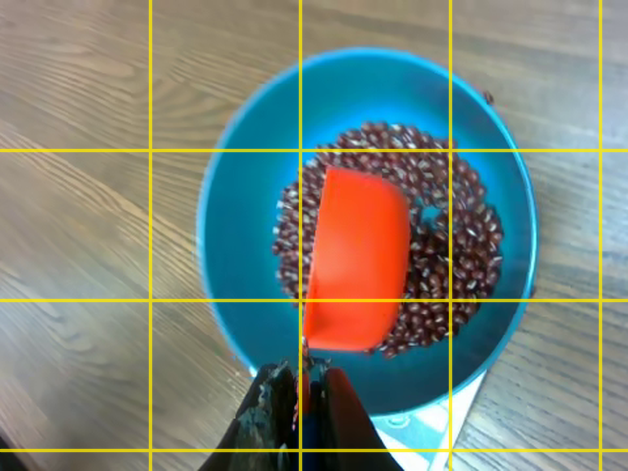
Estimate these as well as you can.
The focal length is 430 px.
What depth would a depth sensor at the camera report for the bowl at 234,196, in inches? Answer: 9.7
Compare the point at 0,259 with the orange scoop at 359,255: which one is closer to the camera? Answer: orange scoop at 359,255
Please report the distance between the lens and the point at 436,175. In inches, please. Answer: 8.9
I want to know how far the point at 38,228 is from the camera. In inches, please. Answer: 19.7
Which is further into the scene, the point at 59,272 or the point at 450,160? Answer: point at 59,272
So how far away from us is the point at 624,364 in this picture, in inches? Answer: 8.8
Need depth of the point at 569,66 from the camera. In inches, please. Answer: 9.3
